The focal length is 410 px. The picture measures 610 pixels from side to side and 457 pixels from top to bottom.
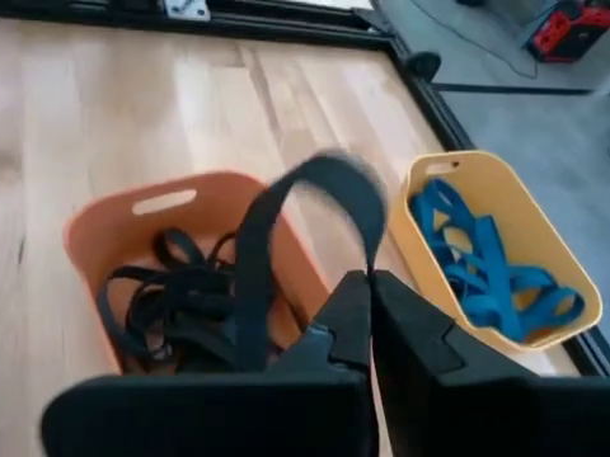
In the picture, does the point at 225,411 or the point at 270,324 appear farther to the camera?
the point at 270,324

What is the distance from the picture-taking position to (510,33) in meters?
2.993

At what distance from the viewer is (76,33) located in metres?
0.470

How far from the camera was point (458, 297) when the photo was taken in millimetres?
393

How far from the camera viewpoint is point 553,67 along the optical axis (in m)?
2.864

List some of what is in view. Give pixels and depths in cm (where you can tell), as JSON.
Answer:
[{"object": "black rubber band", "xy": [253, 273]}, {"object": "red-orange basket", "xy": [162, 208], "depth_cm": 31.9}]

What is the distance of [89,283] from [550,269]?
414 mm

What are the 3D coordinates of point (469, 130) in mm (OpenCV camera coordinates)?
(856, -512, 2106)

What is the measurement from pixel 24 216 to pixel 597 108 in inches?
132.69

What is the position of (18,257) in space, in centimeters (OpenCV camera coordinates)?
(-21.6, 2.2, 32.2)

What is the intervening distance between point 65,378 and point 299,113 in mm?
363

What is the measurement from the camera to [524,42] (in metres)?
2.860

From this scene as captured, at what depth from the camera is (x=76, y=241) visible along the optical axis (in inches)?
10.69

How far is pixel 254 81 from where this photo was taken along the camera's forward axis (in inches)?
20.31

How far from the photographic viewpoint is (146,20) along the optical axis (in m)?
0.498

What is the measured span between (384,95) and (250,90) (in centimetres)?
19.6

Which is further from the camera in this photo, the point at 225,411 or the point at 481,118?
the point at 481,118

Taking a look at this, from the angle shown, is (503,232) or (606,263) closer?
(503,232)
